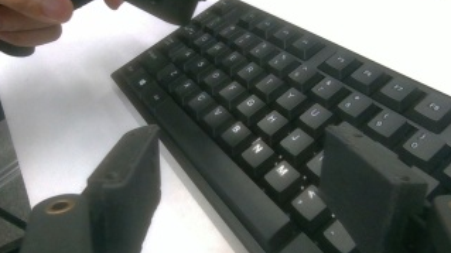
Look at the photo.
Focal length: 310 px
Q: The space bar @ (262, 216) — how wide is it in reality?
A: 0.7 inches
